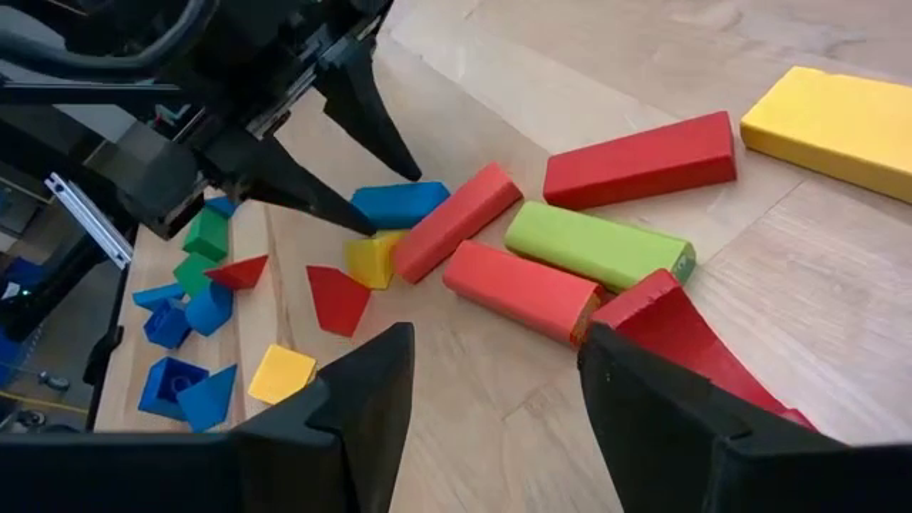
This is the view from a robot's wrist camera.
Query: Tell me the along-axis distance from the gripper's tips to the red bar block at column 676, row 157. Report lengths in centimeters. A rough figure will do.
Result: 9 cm
Query: In the end effector frame, what up/down move lines me up with the red bar block at column 676, row 157? Report lengths in centimeters. A rough figure will do.
Result: up by 3 cm
Query: Is the red bar block at column 676, row 157 leftwards compared to the claw? Reply YES or NO.
Result: NO
Query: Is the robot's tool lined up with the green block at column 609, row 251, allowing 2 cm of error? Reply YES or NO.
Result: NO
Query: Find the distance between the green block at column 609, row 251 and the camera. Report lengths in centimeters. A rough figure will do.
Result: 18 cm
